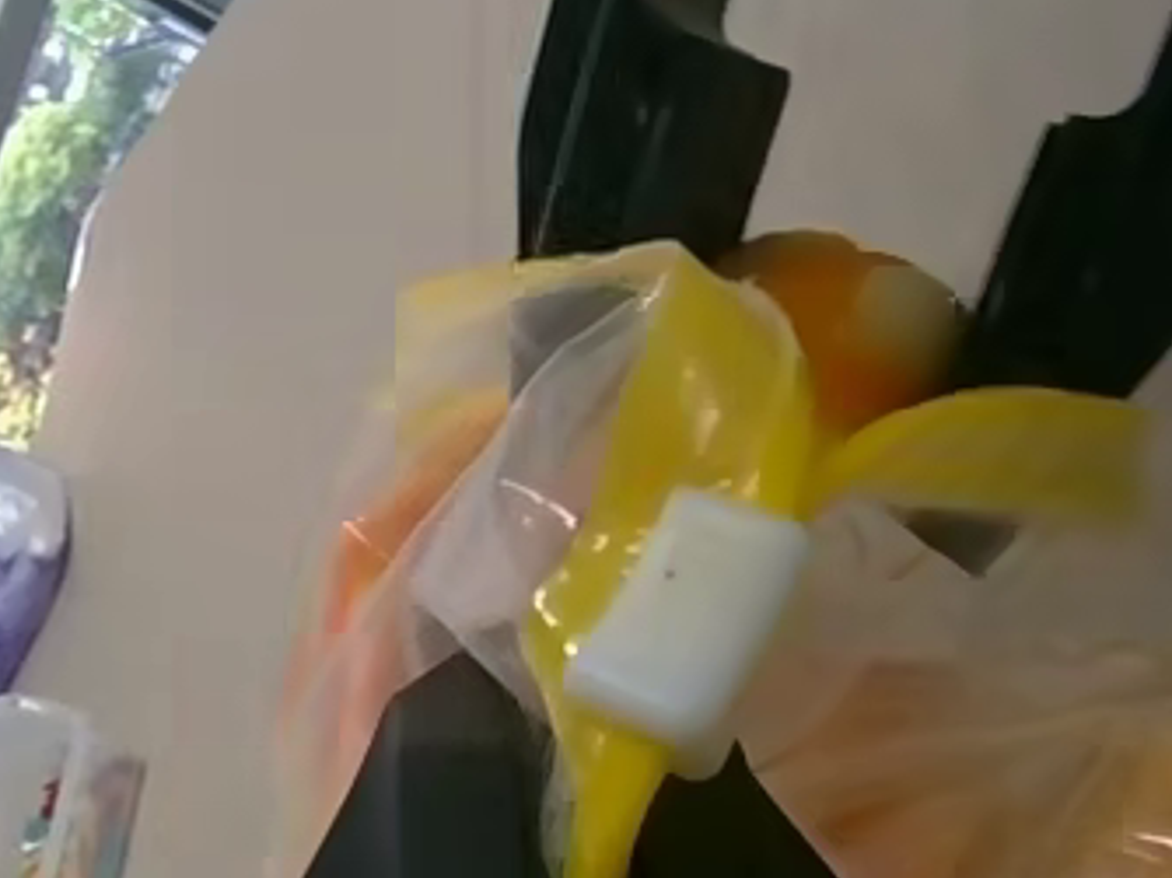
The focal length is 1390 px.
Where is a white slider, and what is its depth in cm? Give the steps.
Location: (662, 666)
Opposite edges: (637, 733), (731, 503)
Size in pixels = √((731 - 637)² + (733 - 503)²) = 248 px
Physical size ≈ 1.3 cm
Depth = focal length × physical size / size in pixels = 1390 × 1.3 / 248 = 7.3 cm
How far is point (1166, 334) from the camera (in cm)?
11.6
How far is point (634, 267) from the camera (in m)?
0.088
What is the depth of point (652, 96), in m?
0.124
